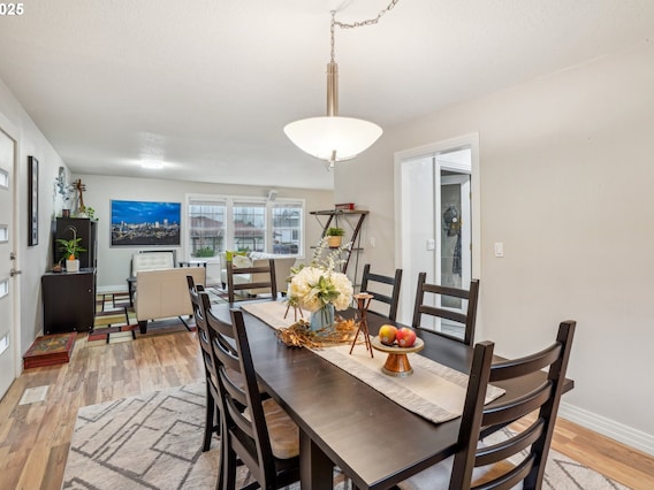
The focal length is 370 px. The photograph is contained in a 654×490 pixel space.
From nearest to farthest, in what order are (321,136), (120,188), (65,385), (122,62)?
1. (321,136)
2. (122,62)
3. (65,385)
4. (120,188)

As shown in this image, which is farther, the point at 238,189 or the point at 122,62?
the point at 238,189

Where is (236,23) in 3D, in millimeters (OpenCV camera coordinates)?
(-482, -1189, 1978)

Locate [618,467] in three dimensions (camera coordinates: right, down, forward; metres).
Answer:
(1.56, 1.19, 1.90)

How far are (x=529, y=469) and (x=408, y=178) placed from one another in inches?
121

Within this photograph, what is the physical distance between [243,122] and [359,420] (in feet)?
11.2

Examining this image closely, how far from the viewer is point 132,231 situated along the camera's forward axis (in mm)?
7615

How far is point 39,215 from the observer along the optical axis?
4073mm

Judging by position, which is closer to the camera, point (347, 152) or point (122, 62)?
point (347, 152)

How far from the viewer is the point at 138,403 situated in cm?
268

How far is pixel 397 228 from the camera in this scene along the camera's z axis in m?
3.79

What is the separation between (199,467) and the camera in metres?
1.94

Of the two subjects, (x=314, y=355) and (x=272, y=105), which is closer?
(x=314, y=355)

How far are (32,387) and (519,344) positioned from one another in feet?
12.5

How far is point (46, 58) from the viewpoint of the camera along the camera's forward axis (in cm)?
242

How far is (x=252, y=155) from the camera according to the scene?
5460 millimetres

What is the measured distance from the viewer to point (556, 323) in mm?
2484

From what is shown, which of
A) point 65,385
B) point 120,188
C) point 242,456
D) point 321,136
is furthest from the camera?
point 120,188

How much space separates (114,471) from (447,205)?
4.50m

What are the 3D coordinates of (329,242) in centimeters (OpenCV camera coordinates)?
(4, -3, 407)

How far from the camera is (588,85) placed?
7.51ft

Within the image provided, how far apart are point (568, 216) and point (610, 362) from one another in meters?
0.95

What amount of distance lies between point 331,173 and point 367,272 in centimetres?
471
